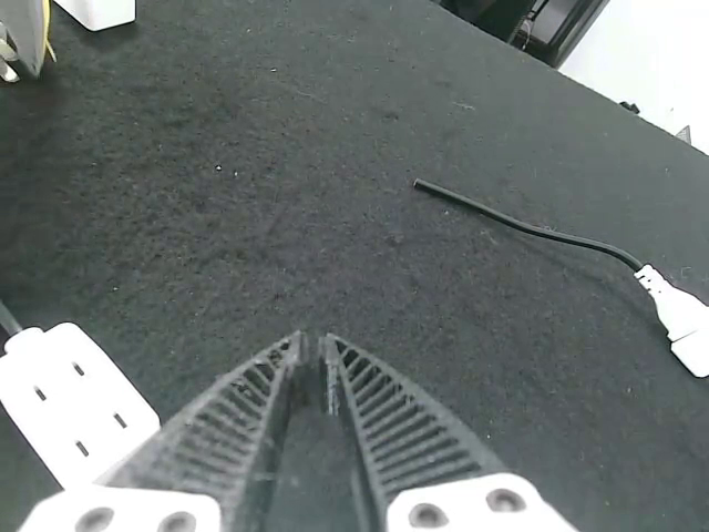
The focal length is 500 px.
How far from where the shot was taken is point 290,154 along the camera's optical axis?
26.5cm

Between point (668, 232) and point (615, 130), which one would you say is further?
point (615, 130)

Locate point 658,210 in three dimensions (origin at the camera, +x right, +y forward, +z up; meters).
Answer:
(0.206, 0.335, 0.033)

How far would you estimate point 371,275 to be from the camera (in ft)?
0.782

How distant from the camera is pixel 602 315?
0.268m

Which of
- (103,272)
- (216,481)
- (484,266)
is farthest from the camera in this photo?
(484,266)

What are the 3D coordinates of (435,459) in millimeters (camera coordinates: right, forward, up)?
(16, 92, -36)

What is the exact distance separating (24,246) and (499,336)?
20.8cm

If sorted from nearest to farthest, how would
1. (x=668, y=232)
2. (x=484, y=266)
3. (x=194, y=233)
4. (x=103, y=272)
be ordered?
(x=103, y=272), (x=194, y=233), (x=484, y=266), (x=668, y=232)

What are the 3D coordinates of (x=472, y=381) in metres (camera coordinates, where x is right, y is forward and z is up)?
(0.055, 0.223, -0.054)

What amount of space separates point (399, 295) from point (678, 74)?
5.584 ft

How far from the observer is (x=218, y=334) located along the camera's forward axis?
203 mm

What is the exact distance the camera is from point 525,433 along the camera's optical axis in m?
0.216

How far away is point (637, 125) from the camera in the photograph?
0.384m

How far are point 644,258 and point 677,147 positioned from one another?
137 millimetres

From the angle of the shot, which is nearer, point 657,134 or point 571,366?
point 571,366

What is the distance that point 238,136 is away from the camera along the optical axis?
0.860ft

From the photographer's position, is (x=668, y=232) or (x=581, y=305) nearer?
(x=581, y=305)

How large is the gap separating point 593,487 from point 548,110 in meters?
0.254

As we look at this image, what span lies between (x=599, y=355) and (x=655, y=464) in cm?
5.3

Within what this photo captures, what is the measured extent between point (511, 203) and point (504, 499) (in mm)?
237

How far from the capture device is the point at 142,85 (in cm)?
26.1

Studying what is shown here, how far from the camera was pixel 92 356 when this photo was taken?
0.179 m
